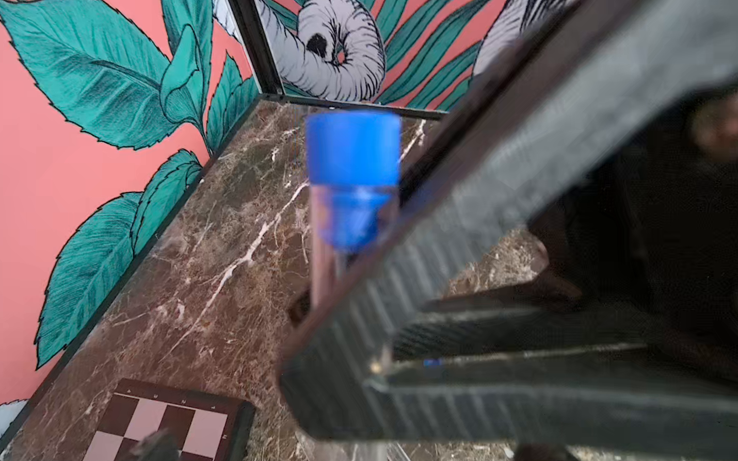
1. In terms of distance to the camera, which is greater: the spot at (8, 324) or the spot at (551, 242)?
the spot at (8, 324)
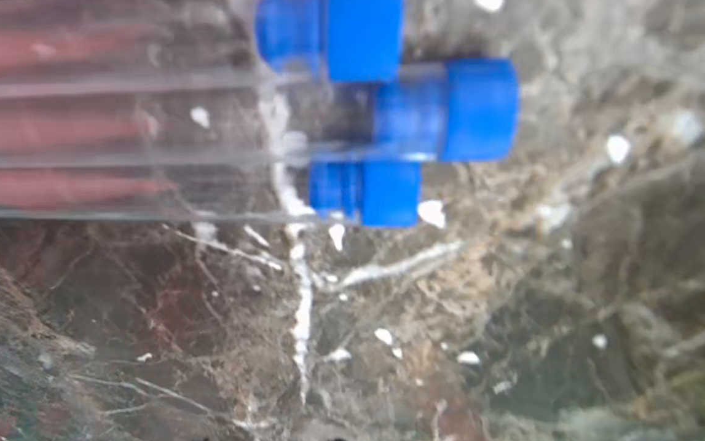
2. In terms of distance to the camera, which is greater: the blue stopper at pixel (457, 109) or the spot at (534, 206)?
the spot at (534, 206)
